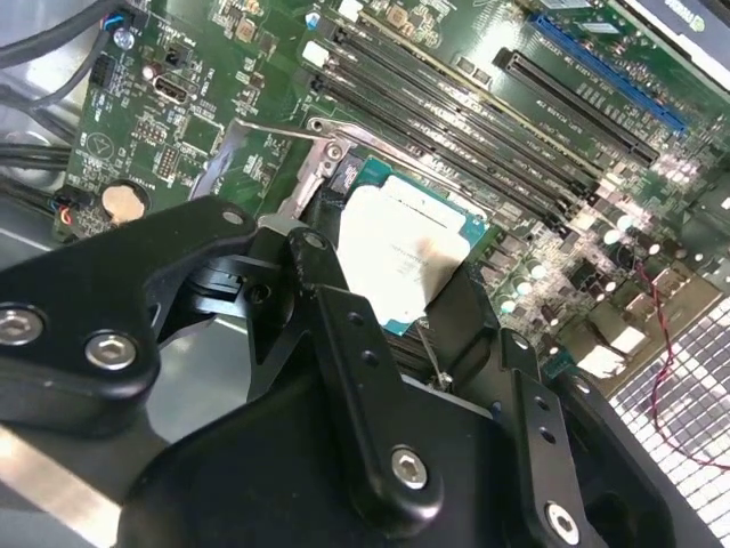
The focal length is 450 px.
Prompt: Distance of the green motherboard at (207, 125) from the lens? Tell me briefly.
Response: The green motherboard at (207, 125) sits about 8.2 inches away.

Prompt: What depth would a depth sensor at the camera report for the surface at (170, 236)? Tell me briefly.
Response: Maybe 3.6 inches.

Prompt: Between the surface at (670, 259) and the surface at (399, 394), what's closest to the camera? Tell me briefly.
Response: The surface at (399, 394), it seems.

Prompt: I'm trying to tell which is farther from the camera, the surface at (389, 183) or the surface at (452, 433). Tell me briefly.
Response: Farther: the surface at (389, 183)

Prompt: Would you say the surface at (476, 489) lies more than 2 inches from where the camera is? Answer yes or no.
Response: yes

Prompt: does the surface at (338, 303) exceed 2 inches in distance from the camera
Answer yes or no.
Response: yes

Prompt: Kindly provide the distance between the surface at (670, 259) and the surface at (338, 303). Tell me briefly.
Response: Roughly 8.9 inches.

